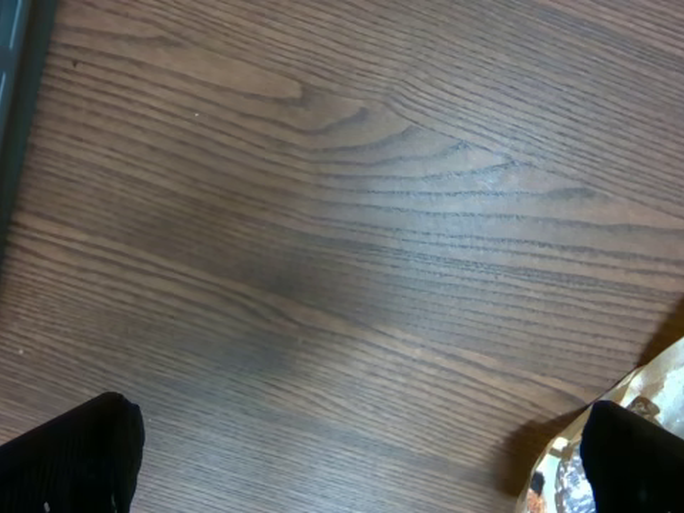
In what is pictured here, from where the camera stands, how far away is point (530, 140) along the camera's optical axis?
0.899ft

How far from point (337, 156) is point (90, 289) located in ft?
0.554

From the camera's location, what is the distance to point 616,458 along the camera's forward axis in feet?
0.271

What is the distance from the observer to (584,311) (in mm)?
286

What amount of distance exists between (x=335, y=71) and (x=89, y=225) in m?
0.172

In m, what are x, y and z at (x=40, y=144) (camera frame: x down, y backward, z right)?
(-0.065, -0.273, -0.175)

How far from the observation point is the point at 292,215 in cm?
27.9

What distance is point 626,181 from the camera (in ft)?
0.909

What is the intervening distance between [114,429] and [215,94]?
0.222 metres

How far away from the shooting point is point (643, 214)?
279 mm

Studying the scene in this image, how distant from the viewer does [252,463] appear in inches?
11.68

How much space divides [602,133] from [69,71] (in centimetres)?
31.5

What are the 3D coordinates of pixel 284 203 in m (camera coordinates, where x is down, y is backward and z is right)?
(-0.032, -0.278, -0.034)

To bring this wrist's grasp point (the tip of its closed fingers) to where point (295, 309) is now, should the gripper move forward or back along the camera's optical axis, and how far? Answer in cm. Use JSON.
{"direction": "forward", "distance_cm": 19.0}

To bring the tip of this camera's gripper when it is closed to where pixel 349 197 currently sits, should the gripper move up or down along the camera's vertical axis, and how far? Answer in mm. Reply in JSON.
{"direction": "up", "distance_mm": 69}

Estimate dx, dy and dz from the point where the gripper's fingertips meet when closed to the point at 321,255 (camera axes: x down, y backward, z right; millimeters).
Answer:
(-34, -186, -15)

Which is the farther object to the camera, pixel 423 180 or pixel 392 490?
pixel 392 490

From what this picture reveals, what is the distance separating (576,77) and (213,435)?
0.313 m

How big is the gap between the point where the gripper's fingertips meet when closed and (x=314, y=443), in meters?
0.219

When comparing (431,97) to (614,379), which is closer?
(431,97)

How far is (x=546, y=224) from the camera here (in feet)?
0.918

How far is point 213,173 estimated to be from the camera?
27.5cm

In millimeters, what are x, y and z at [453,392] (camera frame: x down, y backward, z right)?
(87, -292, 71)

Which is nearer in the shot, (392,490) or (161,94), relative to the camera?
(161,94)

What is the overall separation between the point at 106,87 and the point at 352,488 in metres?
0.287
